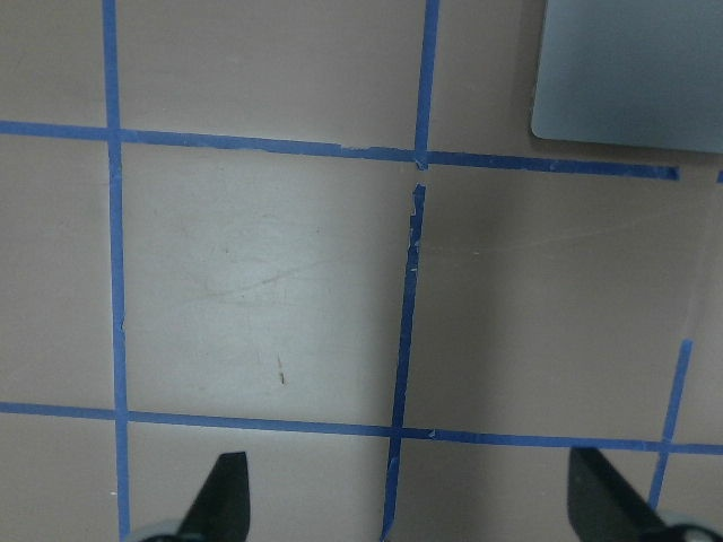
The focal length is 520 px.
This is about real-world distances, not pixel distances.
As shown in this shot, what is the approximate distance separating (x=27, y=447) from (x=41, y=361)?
3.38 inches

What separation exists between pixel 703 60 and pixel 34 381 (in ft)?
1.981

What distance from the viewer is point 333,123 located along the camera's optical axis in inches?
16.12

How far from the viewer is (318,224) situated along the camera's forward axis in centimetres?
42.7

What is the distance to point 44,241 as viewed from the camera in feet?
1.404

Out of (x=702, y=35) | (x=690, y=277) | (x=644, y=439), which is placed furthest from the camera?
(x=644, y=439)

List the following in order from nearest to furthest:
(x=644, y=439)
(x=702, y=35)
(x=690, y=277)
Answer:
(x=702, y=35), (x=690, y=277), (x=644, y=439)

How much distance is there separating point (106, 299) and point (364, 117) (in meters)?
0.261

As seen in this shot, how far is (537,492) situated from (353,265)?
271 mm

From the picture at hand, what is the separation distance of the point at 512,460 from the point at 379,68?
0.356 m

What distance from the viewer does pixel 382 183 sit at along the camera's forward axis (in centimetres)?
42.0

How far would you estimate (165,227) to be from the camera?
426mm

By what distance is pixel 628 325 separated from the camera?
1.464ft

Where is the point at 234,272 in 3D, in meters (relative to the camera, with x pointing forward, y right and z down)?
(0.435, -0.108, 0.000)

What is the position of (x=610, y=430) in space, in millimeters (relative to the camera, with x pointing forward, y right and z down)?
(467, 220, 141)

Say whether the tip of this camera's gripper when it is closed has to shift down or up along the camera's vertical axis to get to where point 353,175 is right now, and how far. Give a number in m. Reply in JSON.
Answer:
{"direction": "up", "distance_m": 0.135}

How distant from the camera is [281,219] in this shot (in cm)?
42.5

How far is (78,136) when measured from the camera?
41.0 centimetres

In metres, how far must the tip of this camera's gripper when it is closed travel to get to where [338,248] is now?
0.284

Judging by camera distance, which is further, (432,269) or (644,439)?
(644,439)

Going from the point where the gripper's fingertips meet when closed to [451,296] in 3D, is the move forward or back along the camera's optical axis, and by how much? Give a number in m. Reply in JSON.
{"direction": "forward", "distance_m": 0.280}

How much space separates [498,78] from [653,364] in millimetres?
277

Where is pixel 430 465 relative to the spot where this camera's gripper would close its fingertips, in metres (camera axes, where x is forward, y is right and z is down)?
(0.314, 0.048, 0.117)

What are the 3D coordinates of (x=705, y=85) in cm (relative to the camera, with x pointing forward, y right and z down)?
(39.9, 26.1, -14.4)

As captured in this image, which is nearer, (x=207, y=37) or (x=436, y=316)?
(x=207, y=37)

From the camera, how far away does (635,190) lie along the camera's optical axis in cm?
42.2

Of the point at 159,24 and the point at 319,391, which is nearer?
the point at 159,24
